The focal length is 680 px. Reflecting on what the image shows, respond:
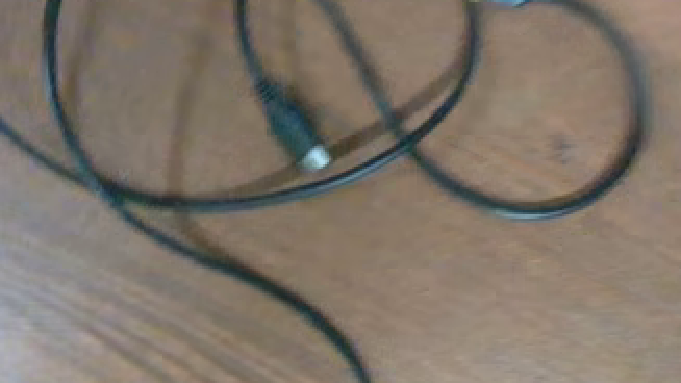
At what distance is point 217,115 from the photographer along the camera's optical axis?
0.361 metres

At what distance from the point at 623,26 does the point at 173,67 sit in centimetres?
23.6

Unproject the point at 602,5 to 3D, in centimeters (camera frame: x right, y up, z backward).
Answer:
(13.9, 9.8, -35.0)

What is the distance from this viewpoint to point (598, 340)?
0.328 m

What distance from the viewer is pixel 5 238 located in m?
0.363

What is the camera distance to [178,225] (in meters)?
0.355

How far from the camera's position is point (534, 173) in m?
0.342

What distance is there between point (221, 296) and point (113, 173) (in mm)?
84

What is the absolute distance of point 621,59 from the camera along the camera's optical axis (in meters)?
0.345

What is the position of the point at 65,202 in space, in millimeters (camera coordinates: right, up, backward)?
(-138, -7, -362)

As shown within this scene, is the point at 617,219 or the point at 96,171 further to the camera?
the point at 96,171

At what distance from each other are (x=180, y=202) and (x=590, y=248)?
211mm

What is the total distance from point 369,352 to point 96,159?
0.560 feet

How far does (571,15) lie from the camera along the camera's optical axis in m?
0.351

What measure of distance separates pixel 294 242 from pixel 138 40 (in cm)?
13.2

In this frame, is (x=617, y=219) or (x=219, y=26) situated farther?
(x=219, y=26)

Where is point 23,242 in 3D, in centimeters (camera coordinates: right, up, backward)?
(-15.8, -2.7, -36.1)

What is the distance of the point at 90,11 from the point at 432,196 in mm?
201

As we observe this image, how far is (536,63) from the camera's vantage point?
0.349 metres

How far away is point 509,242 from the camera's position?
0.338 metres
